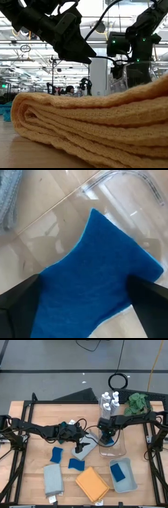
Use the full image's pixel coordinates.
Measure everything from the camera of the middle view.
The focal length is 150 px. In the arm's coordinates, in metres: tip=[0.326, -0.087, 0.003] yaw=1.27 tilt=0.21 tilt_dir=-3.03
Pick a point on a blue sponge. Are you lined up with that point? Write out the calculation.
Blue sponge: at (96, 277)
Going straight down, the gripper lands at: (85, 280)
Error right in the picture: about 0.007 m
Error up in the picture: about 0.003 m
Picture right, in the arm's axes = (cos(yaw), sin(yaw)) = (cos(1.27), sin(1.27)) = (0.296, 0.955)
Picture up, in the arm's axes = (-sin(yaw), cos(yaw)) = (-0.955, 0.296)
Move = error right * picture right + error up * picture up = 0.007 * (0.296, 0.955) + 0.003 * (-0.955, 0.296) = (-0.001, 0.008) m
Goal = tip + move = (0.326, -0.087) + (-0.001, 0.008) = (0.325, -0.079) m
Distance to move = sqrt((-0.001)^2 + 0.008^2) = 0.008 m
Lined up (within 0.02 m)? 0.008 < 0.02, so yes
